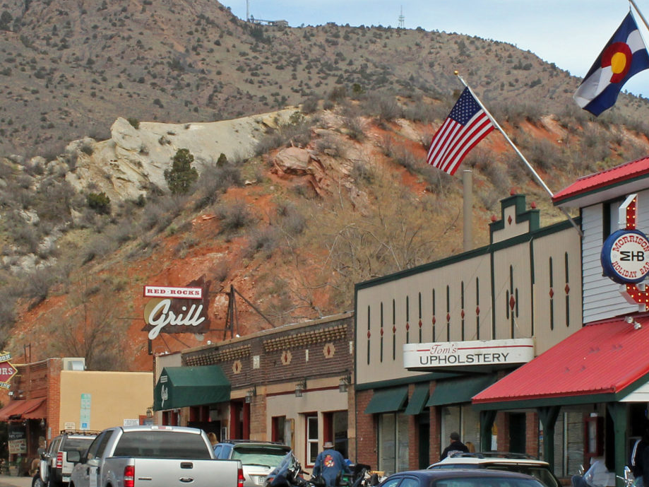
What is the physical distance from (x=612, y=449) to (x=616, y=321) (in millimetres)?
2404

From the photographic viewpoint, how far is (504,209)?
1452 inches

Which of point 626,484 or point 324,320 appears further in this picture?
point 324,320

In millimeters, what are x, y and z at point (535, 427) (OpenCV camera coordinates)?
(4309, 3756, 33022)

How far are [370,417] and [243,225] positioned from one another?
1361 inches

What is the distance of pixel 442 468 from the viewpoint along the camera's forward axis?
1714cm

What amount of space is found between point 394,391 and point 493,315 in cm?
470

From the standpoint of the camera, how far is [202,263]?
2926 inches

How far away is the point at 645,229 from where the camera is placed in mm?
30111

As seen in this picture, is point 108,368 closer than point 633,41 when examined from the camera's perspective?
No

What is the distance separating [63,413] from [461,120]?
30.8 meters

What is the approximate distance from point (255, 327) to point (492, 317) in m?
31.3

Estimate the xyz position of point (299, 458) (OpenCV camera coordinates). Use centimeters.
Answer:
(-70, 616, 4681)

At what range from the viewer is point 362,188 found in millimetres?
78937

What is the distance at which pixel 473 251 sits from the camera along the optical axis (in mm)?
37038

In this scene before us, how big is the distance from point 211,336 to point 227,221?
10.6m

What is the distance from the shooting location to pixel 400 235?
2449 inches

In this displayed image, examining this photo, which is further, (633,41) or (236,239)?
(236,239)

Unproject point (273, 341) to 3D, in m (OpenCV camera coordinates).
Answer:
(-1.52, 2.92, 48.77)

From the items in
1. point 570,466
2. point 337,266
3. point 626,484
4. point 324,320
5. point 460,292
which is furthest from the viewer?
point 337,266

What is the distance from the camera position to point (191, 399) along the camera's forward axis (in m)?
52.7

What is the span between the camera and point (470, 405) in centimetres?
3562

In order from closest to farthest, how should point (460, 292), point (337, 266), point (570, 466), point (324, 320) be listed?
point (570, 466)
point (460, 292)
point (324, 320)
point (337, 266)
